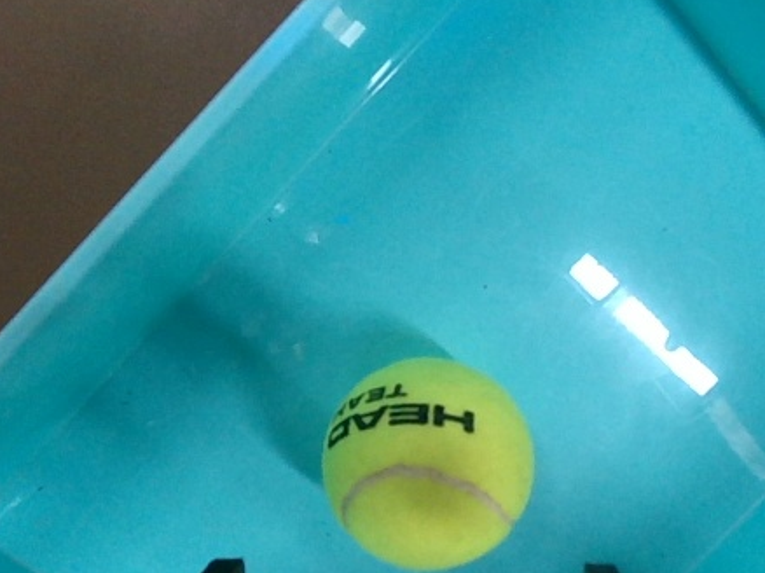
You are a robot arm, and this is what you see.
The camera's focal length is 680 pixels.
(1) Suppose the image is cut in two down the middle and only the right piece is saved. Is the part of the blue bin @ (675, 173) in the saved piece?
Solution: yes
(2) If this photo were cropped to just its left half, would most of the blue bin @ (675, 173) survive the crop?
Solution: no
